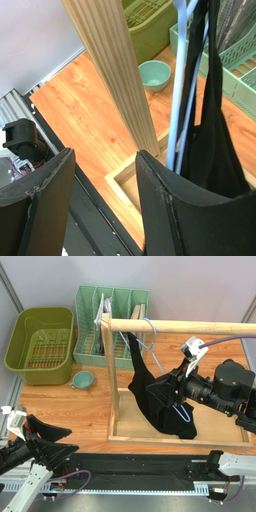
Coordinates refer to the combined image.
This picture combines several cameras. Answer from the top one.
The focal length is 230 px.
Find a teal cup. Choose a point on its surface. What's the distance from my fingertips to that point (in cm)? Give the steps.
Where the fingertips would meet: at (102, 153), depth ≈ 14.9 cm
Teal cup: at (154, 74), depth ≈ 65.1 cm
Forward = object depth - fingertip depth = 65.1 - 14.9 = 50.2 cm
Right of the fingertips ≈ 14.5 cm
Down from the fingertips ≈ -16.6 cm
Total distance = √(forward² + right² + down²) = √(50.2² + 14.5² + (-16.6)²) = 54.8 cm
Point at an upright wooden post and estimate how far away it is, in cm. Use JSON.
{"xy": [114, 69], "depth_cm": 26.2}
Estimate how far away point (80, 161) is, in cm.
63.3
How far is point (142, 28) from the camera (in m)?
0.564
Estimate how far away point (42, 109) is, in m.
0.763
